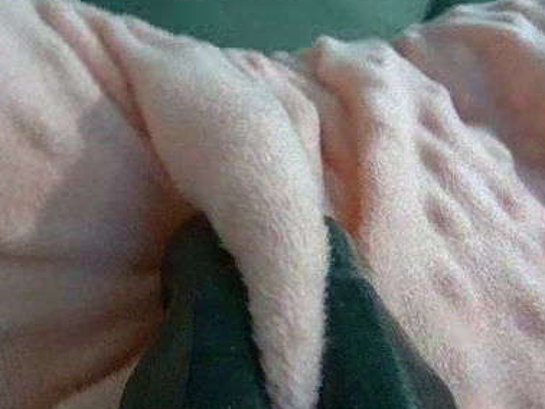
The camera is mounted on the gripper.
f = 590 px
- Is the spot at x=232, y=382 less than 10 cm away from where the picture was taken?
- Yes.
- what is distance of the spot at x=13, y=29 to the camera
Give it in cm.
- 10.2 cm.
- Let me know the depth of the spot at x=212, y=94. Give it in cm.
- 9.3 cm.
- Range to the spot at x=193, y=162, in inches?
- 3.5 in.
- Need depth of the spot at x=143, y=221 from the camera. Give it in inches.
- 3.8 in.
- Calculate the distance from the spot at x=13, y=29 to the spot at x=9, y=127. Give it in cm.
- 2.1 cm.
